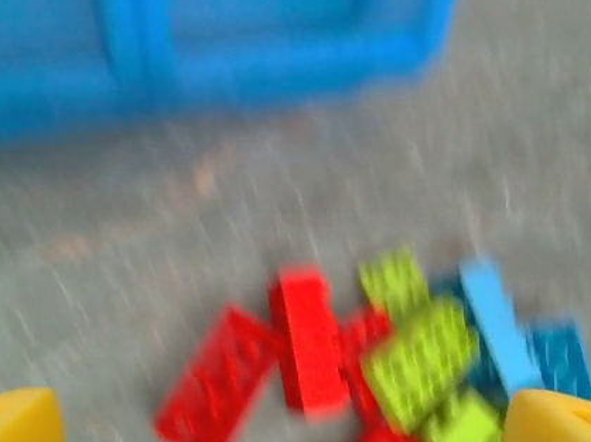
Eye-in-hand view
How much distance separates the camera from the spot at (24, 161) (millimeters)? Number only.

275

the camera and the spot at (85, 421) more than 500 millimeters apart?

nope

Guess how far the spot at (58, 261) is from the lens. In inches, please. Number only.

10.4

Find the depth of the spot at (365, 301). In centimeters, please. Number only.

29.8

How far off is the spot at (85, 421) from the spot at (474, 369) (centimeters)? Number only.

18.7

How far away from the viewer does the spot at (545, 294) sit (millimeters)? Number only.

326

